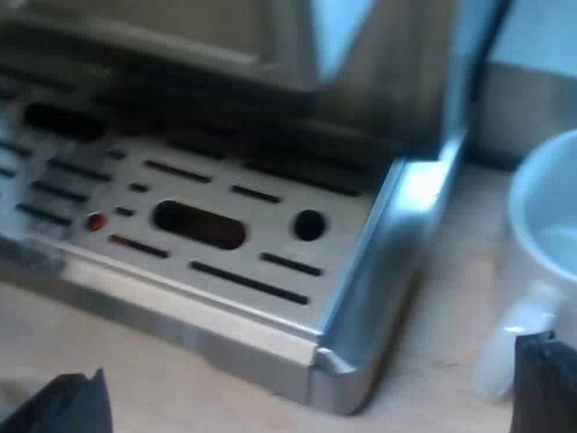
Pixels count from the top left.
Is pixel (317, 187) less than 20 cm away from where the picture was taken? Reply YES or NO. NO.
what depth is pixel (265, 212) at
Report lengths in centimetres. It's 37.1 cm away.
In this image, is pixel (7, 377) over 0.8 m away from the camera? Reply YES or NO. NO.
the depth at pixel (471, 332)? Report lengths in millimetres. The depth is 382 mm.
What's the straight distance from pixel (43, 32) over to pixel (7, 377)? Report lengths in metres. About 0.203 m apart.
